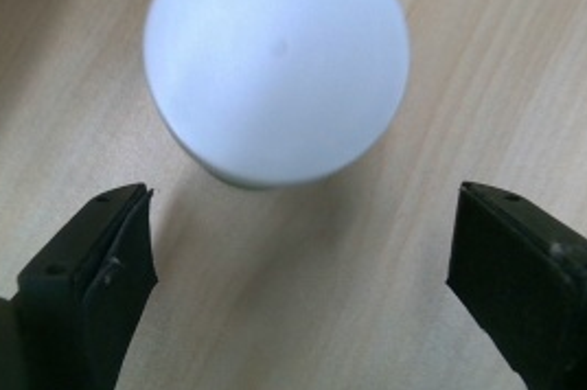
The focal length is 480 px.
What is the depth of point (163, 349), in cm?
12.7
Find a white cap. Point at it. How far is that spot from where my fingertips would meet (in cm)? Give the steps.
Where the fingertips would meet: at (297, 215), depth ~ 11.4 cm
White cap: at (277, 44), depth ~ 7.2 cm
Forward = object depth - fingertip depth = 7.2 - 11.4 = -4.2 cm
Right of the fingertips ~ -0.6 cm
Down from the fingertips ~ -2.9 cm
Total distance = sqrt(forward**2 + right**2 + down**2) = sqrt((-4.2)**2 + (-0.6)**2 + (-2.9)**2) = 5.1 cm
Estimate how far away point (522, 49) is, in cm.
13.5
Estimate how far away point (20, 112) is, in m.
0.12
